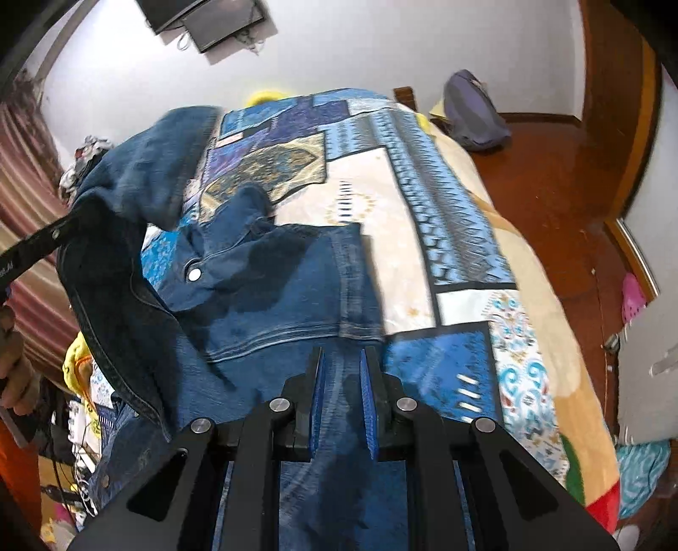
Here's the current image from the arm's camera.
- range to the point at 480,220 (inches): 9.4
- distance camera to the point at 537,392 (inches): 5.5
- the point at 340,432 z distance from camera (inches): 5.7
- deeper of the point at 335,331 and the point at 532,227: point at 532,227
- spatial distance the point at 184,250 to the point at 537,392 (inches): 18.1
- nearest pick (the point at 184,250, the point at 314,367): point at 314,367
- distance from the point at 480,220 to the point at 335,331 (inches): 7.4
